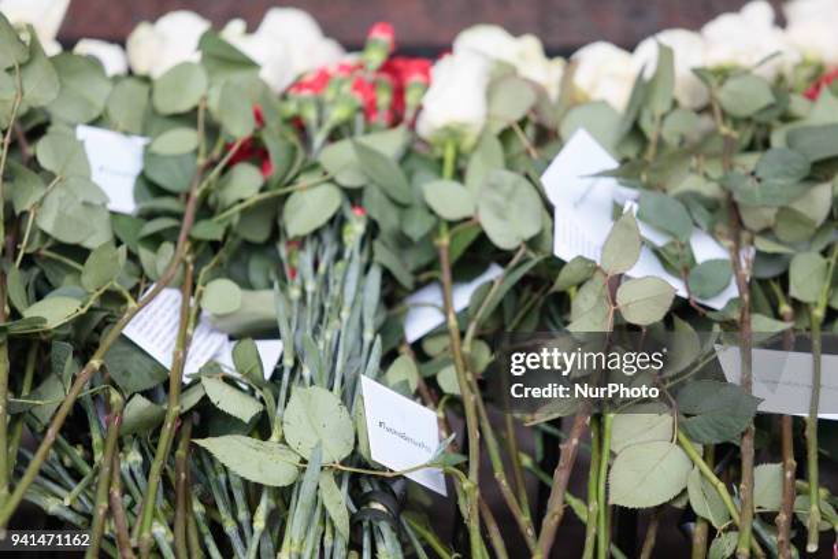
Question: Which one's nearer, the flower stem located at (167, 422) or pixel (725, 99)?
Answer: The flower stem located at (167, 422) is nearer the lens.

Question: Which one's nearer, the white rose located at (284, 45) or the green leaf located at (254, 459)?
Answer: The green leaf is nearer the lens.

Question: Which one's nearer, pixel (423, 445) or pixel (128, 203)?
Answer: Pixel (423, 445) is nearer the lens.

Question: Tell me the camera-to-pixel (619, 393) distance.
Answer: The depth is 734 mm.

